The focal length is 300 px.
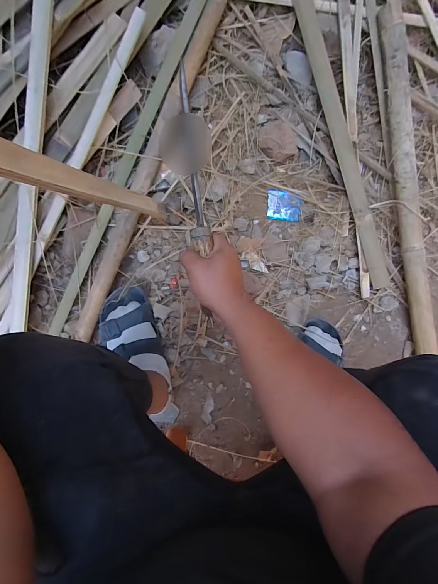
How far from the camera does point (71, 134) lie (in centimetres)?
58.9

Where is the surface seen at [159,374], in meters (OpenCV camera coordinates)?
(-0.116, 0.162, 0.567)

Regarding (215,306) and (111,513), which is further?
(215,306)

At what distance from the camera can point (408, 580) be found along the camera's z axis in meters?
0.161

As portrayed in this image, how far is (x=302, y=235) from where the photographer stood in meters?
0.671

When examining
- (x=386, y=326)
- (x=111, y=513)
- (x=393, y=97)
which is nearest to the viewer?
(x=111, y=513)

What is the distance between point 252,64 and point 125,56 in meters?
0.253

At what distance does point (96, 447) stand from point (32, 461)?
4.9 centimetres

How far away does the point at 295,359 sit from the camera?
0.299m

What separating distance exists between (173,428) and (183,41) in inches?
30.70

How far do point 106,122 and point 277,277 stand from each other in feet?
1.454

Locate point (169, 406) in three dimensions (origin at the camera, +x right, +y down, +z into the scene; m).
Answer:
(-0.114, 0.268, 0.670)

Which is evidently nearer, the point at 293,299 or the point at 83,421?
the point at 83,421

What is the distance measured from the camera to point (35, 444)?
0.221 meters

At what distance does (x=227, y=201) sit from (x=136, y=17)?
0.324 meters

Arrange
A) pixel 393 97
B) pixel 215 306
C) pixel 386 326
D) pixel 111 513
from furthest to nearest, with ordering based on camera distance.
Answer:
pixel 386 326 > pixel 393 97 > pixel 215 306 > pixel 111 513

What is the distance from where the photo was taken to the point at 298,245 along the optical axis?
670 mm

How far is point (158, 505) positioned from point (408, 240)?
2.126 feet

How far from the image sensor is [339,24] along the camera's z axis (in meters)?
0.614

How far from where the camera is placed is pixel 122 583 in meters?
0.233

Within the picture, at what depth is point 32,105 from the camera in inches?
21.71

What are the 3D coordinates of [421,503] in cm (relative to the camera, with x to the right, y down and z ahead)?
(14.2, 14.9, 19.5)
